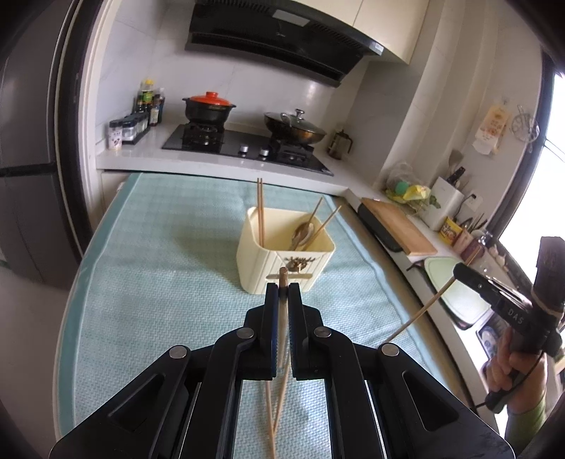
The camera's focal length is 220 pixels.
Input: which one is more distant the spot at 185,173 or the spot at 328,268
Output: spot at 185,173
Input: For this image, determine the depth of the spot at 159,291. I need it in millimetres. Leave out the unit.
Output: 356
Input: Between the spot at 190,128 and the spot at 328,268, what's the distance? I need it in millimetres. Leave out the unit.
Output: 798
